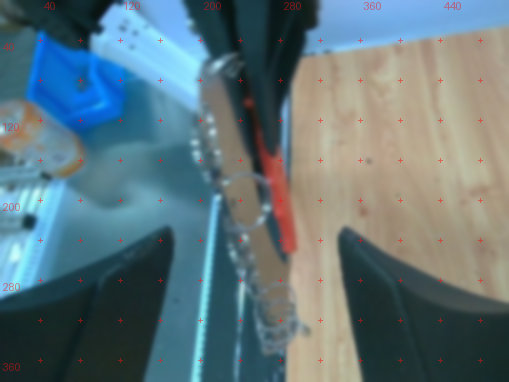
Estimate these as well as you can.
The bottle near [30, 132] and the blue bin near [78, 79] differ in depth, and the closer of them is the bottle.
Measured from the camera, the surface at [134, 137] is seventy-two centimetres away.
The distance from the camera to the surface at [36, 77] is seventy-two centimetres.
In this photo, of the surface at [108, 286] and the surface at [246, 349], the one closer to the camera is the surface at [108, 286].
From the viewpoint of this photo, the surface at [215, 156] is thirteen centimetres away.
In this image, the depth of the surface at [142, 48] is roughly forty-two centimetres.
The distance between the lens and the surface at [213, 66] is fifteen centimetres.
